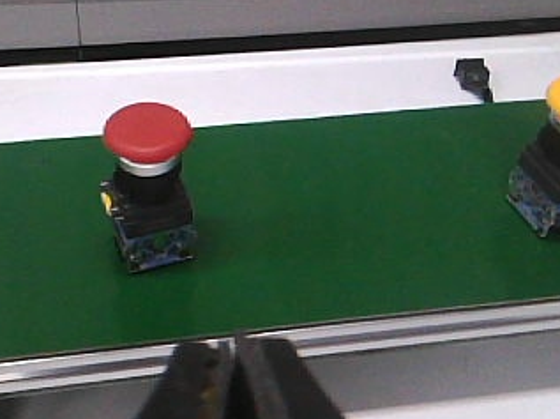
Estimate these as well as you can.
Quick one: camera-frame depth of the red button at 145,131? 36.8 centimeters
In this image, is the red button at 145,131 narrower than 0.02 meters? No
